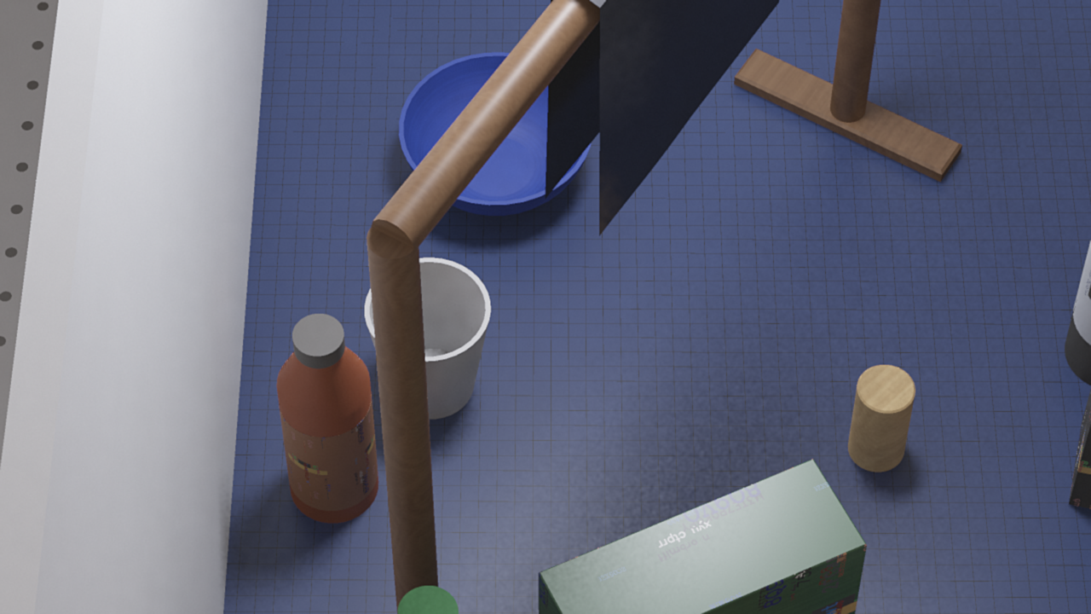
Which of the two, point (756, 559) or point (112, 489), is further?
point (756, 559)

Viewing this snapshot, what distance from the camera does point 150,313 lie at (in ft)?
4.882

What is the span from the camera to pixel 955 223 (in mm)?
1995

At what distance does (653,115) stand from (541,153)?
1.360 ft

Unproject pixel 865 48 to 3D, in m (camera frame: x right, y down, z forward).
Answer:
(0.210, -0.170, 1.967)

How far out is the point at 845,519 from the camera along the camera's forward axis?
5.223 ft

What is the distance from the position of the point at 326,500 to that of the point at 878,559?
1.122 ft

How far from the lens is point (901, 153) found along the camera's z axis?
2.015m

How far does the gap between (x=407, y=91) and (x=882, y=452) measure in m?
0.433

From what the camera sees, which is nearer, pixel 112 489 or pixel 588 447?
pixel 112 489

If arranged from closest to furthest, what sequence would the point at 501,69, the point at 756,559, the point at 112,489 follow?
1. the point at 112,489
2. the point at 501,69
3. the point at 756,559

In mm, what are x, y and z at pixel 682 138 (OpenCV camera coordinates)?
(93, -114, 2037)

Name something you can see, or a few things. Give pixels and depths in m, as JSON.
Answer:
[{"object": "bottle", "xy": [327, 424], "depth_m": 1.770}]

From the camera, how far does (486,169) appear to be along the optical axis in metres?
2.016

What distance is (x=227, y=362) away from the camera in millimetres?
1845

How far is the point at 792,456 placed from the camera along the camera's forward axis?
74.43 inches

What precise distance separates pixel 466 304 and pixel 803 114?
30.2 cm

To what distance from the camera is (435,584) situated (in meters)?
1.662
